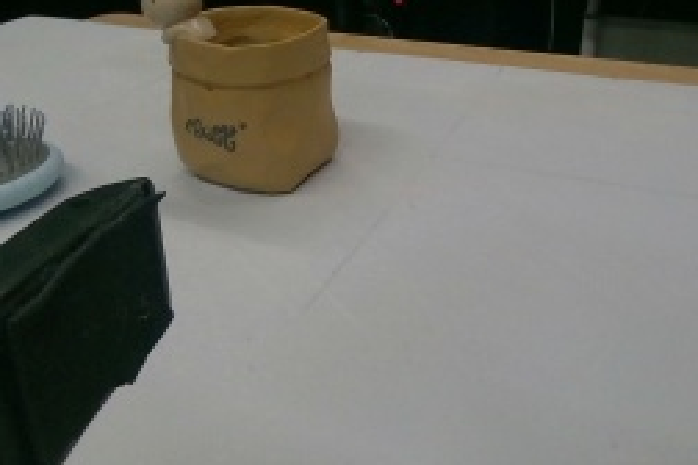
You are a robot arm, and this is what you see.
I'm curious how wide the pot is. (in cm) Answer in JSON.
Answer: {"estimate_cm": 7.8}
